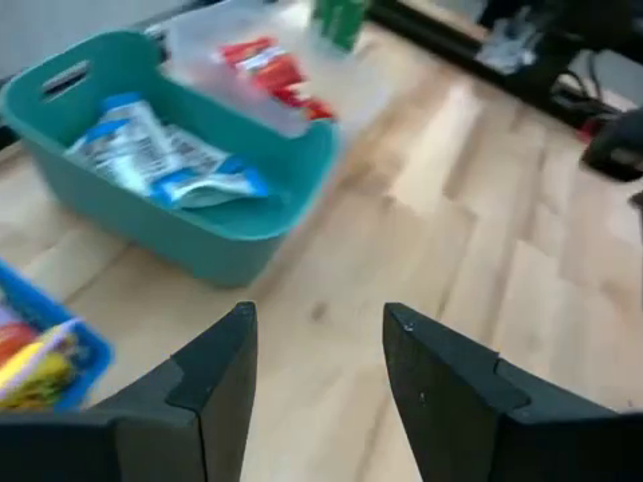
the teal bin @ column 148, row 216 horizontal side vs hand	left
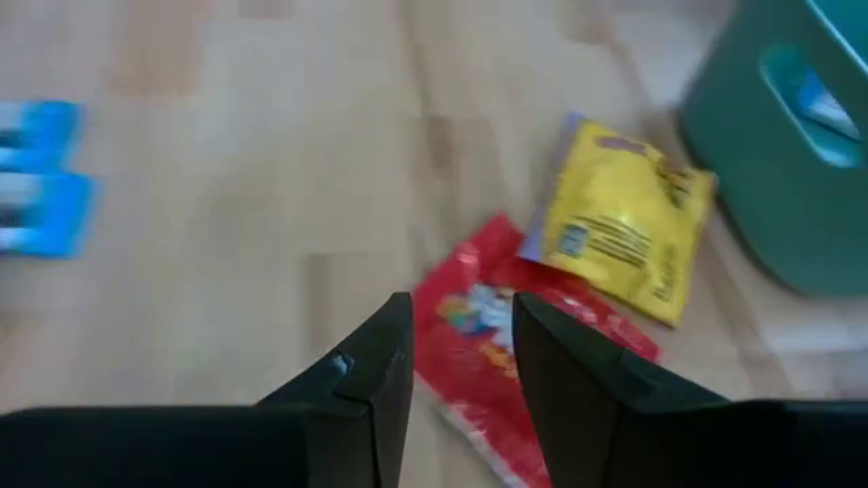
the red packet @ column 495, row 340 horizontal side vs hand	right
